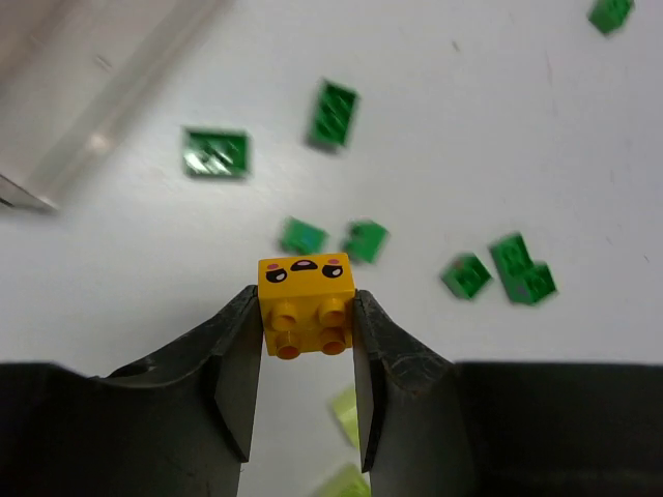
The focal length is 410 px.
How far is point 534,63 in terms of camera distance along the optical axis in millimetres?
407

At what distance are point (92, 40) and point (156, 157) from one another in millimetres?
96

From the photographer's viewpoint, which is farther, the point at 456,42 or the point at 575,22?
the point at 575,22

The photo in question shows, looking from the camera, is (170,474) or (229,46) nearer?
(170,474)

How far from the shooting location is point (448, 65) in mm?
381

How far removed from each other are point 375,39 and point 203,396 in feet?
1.198

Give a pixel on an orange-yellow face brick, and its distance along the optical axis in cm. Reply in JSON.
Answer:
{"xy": [306, 293], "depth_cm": 13.6}

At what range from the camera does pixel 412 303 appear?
377mm

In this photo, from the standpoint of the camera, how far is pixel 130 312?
313mm

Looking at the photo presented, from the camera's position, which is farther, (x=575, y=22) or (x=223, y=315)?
(x=575, y=22)

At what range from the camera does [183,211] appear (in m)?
0.322

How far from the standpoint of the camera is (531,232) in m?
0.411

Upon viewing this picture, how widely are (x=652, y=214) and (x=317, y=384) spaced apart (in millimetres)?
422

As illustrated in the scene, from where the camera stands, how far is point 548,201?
41.6 centimetres

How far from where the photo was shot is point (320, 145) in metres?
0.350

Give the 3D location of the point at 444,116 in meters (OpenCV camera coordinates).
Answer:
(0.114, -0.128, 0.381)

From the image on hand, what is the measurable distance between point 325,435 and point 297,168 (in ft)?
0.770

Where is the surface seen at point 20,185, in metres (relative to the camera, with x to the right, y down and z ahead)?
(-0.219, -0.048, 0.291)
